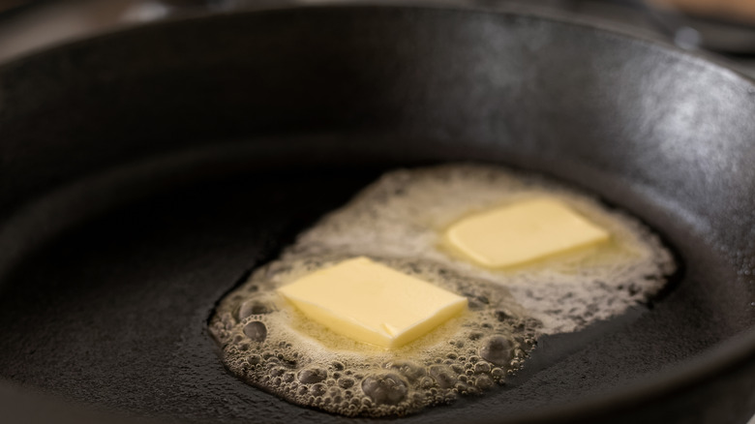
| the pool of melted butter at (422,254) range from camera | 0.271 m. |
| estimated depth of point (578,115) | 0.315 m. |
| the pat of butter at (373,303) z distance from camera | 0.239 m. |
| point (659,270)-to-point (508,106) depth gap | 0.058 m. |
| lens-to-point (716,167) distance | 0.284 m. |
